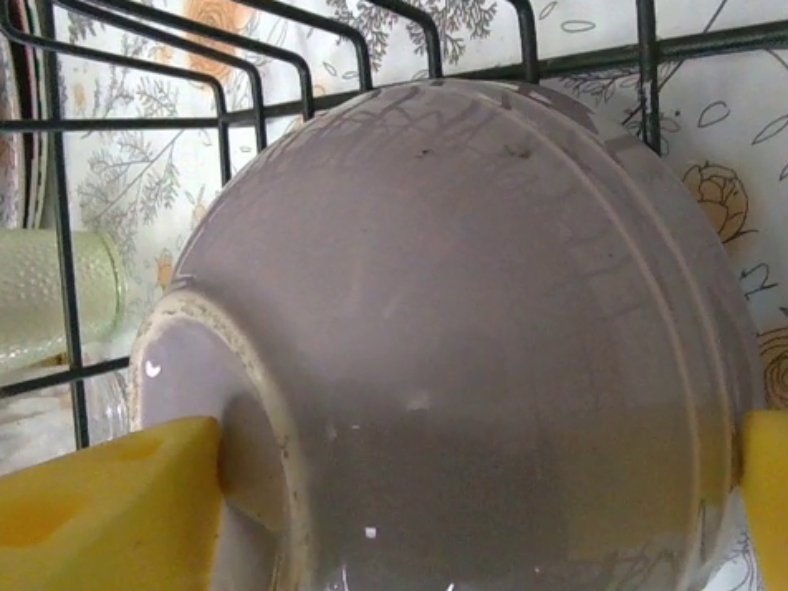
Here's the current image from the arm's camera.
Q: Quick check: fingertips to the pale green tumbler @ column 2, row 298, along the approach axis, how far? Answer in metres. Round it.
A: 0.18
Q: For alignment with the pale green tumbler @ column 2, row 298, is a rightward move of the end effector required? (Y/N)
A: N
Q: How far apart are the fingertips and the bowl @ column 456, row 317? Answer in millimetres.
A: 26
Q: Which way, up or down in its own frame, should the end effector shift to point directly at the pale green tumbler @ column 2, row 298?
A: down
